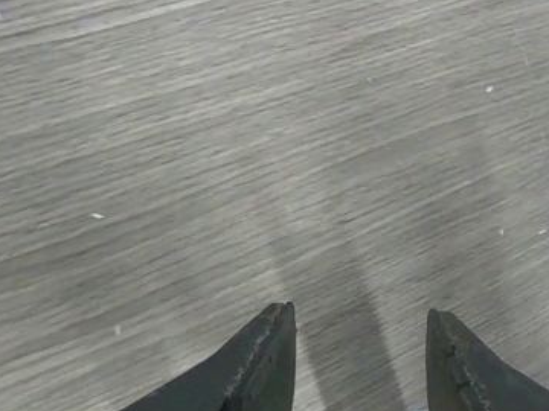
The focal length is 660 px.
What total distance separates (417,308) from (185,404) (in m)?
0.17

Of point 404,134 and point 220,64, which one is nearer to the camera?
point 220,64

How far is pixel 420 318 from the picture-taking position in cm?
24.6

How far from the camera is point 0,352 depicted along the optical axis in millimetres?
202

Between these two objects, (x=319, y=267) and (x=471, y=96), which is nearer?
(x=319, y=267)

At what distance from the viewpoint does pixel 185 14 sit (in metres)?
0.22

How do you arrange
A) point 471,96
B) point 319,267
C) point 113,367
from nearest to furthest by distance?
point 113,367 < point 319,267 < point 471,96

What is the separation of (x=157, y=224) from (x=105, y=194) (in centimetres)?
1.8

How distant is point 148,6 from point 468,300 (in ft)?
0.52

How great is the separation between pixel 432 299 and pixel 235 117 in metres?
0.10

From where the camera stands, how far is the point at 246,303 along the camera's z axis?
0.23m

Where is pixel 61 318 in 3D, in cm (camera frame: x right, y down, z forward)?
(-6.3, 3.4, 20.7)

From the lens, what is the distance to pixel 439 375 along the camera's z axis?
105mm

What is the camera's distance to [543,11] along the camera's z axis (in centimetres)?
26.4

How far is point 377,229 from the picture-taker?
0.24 m

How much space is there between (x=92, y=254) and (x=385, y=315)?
0.10m

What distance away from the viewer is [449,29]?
24.9 cm

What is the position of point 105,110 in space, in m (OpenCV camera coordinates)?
(-0.050, -0.029, 0.211)

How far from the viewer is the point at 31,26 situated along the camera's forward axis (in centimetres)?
20.5

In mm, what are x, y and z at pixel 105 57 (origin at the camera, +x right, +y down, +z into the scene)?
(-50, -45, 211)

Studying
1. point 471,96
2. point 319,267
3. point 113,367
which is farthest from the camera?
point 471,96

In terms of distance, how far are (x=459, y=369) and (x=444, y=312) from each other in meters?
0.05

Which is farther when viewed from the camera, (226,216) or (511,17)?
(511,17)
